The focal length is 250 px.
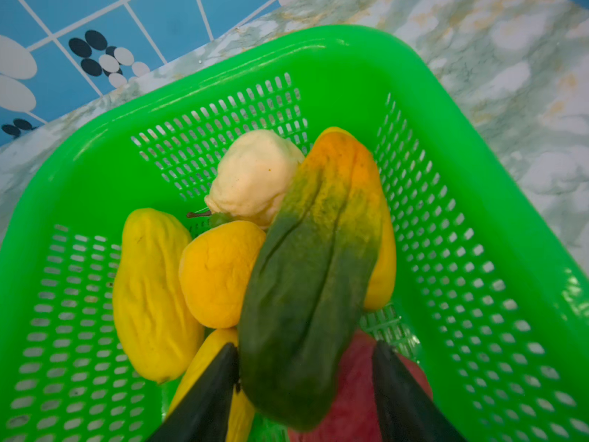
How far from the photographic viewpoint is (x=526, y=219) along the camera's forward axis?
0.087 metres

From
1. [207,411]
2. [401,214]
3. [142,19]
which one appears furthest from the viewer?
[142,19]

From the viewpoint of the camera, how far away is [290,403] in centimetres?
9.3

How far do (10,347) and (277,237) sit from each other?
148 mm

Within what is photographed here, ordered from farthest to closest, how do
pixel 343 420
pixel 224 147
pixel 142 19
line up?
pixel 142 19 → pixel 224 147 → pixel 343 420

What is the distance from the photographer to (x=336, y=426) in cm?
10.1

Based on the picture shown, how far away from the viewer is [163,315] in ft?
0.544

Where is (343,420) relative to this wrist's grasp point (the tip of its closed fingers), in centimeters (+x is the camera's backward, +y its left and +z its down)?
(-0.5, -1.7, 2.7)

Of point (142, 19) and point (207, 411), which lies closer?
point (207, 411)

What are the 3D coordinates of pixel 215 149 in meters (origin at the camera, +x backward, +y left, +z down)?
(-0.204, 0.064, -0.056)

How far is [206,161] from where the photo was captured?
21.1 centimetres

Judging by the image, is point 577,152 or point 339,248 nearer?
point 339,248

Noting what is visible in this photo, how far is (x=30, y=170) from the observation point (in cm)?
35.1

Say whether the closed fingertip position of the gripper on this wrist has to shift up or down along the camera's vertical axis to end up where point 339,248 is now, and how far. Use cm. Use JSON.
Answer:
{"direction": "up", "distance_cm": 3.6}

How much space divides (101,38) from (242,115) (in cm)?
33.7

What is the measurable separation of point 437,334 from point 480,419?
4.0 cm

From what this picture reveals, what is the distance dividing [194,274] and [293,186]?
3.10 inches

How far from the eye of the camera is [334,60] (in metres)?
0.159

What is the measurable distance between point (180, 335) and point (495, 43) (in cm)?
37.4

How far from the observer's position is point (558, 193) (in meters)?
0.173

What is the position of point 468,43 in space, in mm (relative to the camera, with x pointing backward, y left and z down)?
(-246, -181, -174)

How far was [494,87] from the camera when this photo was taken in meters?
0.219

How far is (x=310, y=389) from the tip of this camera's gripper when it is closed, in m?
0.012

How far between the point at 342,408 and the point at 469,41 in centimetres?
33.1

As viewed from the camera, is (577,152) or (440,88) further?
(577,152)

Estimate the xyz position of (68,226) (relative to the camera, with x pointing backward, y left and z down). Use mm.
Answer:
(-182, 161, 3)

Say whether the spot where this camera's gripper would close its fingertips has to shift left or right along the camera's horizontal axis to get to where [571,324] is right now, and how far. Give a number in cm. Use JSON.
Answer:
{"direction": "right", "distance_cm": 8.5}
